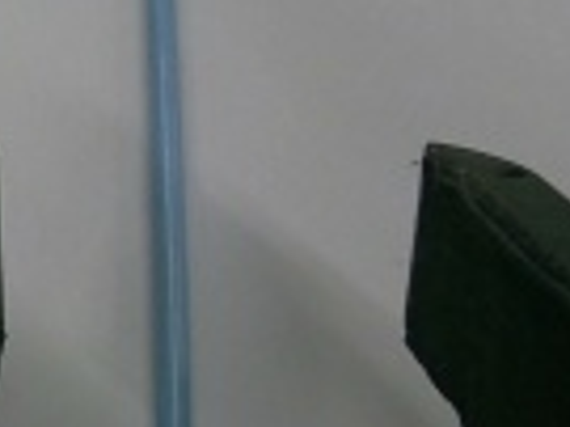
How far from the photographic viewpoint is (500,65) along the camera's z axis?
151 mm

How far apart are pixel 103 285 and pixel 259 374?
2.4 cm

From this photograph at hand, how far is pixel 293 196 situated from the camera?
0.446 feet

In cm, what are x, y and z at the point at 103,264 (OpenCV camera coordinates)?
(-2.6, 0.7, 12.7)

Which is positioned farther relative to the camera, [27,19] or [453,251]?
[27,19]

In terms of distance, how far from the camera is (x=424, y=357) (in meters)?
0.109

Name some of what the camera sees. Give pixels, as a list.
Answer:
- wire [166, 353]

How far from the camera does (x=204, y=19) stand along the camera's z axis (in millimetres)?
143

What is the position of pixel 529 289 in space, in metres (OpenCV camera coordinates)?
(0.020, 0.006, 0.083)

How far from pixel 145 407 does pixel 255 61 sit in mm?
55

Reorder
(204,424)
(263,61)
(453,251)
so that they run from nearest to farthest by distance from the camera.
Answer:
(453,251), (204,424), (263,61)

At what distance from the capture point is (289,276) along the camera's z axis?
132 mm

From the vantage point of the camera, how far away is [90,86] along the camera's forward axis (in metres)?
0.135

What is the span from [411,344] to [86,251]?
4.5 cm

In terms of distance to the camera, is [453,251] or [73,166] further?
[73,166]

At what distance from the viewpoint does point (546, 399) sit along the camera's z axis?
0.081 meters

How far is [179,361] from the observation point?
12.4 cm
